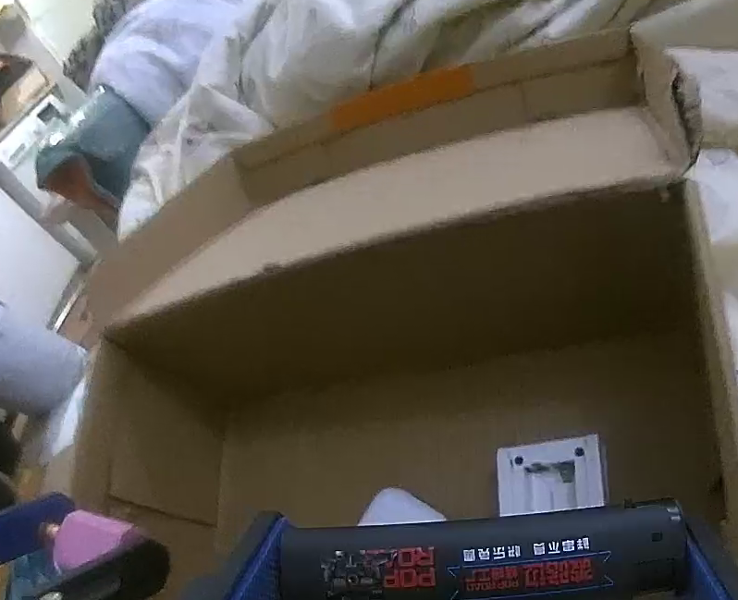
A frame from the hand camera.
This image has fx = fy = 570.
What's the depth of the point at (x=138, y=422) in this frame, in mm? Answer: 293 mm.
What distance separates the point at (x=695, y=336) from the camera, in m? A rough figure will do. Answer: 0.22 m.
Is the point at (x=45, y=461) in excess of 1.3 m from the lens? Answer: Yes.
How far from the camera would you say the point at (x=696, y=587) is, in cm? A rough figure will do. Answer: 8 cm.
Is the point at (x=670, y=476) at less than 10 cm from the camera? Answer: No.
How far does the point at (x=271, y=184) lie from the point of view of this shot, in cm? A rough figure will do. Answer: 42 cm.
